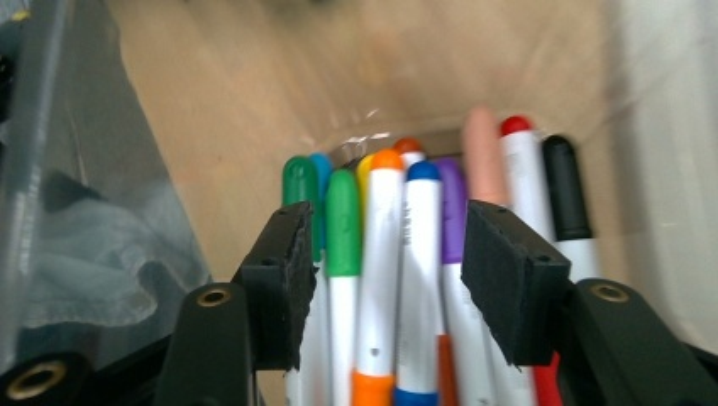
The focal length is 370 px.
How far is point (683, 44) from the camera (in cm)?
16.5
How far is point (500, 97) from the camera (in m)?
0.186
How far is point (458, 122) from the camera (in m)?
0.188
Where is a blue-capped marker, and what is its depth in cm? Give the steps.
Location: (422, 330)
Endpoints: (402, 282), (437, 284)
Span in the image = √((437 - 402)² + (284 - 282)²) = 35 px
Real span ≈ 1.5 cm
Distance from the camera = focal length × real span / span in the image = 370 × 1.5 / 35 = 15.9 cm
